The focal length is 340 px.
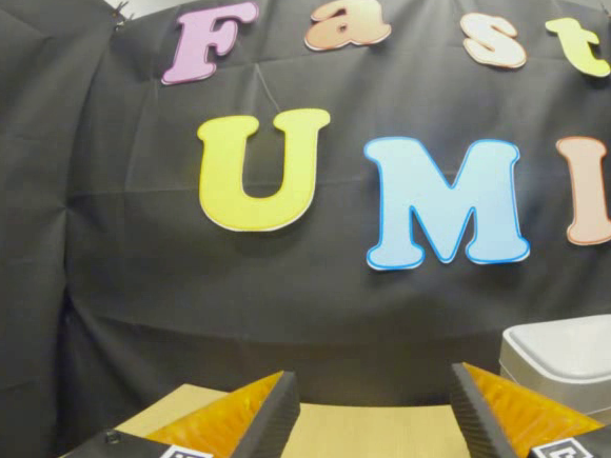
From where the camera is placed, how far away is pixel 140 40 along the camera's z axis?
0.970m

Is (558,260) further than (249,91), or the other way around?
(249,91)

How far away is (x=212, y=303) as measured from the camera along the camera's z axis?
0.827 meters

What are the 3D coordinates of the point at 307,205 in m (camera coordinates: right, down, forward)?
(0.003, -0.063, 0.807)

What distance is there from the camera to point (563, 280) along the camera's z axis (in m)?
0.665

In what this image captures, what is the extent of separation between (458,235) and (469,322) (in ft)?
0.797

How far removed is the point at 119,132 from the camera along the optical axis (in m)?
0.930

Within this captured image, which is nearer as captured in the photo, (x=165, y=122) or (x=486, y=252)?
(x=486, y=252)

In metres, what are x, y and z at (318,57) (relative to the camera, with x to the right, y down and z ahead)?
(0.020, -0.551, 0.844)

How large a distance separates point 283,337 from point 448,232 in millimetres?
487

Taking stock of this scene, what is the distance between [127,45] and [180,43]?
0.902 ft

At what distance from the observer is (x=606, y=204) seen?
25.81 inches

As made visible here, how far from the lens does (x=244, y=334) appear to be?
80.5cm

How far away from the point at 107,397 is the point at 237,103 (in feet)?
3.694

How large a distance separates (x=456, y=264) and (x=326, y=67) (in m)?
0.686

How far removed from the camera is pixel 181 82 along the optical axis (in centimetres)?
91.0

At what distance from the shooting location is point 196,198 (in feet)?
2.824

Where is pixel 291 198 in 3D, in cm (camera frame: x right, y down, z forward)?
(-3.6, -8.4, 81.3)

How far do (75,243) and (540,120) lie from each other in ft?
4.770

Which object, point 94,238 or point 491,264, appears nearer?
point 491,264

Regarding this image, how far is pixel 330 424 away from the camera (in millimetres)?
644
